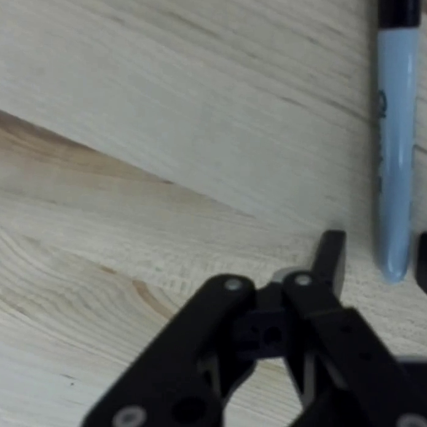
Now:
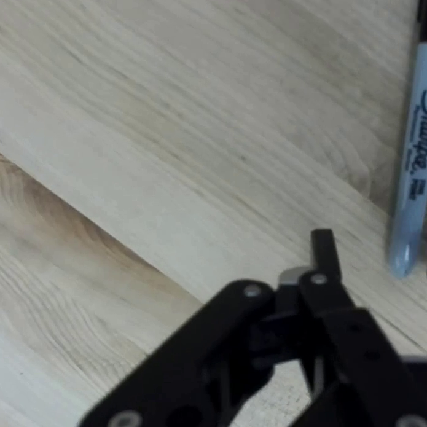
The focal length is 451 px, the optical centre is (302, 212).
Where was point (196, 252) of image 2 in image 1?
[134, 108]
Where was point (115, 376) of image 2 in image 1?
[70, 309]
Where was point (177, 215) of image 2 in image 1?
[95, 61]
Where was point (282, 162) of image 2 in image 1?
out of view
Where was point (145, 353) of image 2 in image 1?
[102, 266]
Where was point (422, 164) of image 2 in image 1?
moved
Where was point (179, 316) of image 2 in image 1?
[132, 203]
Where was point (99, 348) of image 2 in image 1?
[39, 277]
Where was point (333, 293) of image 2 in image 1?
on the gripper
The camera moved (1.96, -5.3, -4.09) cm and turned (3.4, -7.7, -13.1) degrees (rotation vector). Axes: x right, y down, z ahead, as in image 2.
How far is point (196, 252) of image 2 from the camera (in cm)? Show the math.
Same point in image 1: (134, 108)
Lens distortion: small
Corrected for the turn = (134, 108) rotated by (-3.4, 7.7, 13.1) degrees = (225, 112)
Disparity in y = 112 − 252 = -140 px
Pixels from centre = 112 − 212 = -100 px
Depth = (focal length × move down − pixels from centre × move ahead) ÷ disparity = (451 × (-5.3) − (-100) × (-4.09)) ÷ (-140) = (-2390.3 − 409) ÷ (-140) = -2799.3 ÷ (-140) = 20.0 cm
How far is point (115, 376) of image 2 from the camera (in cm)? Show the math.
Same point in image 1: (70, 309)
Lens distortion: small
Corrected for the turn = (70, 309) rotated by (-3.4, 7.7, 13.1) degrees = (122, 284)
Disparity in y = 284 − 376 = -92 px
Pixels from centre = 284 − 212 = 72 px
Depth = (focal length × move down − pixels from centre × move ahead) ÷ disparity = (451 × (-5.3) − 72 × (-4.09)) ÷ (-92) = (-2390.3 − (-294.48)) ÷ (-92) = -2095.82 ÷ (-92) = 22.8 cm
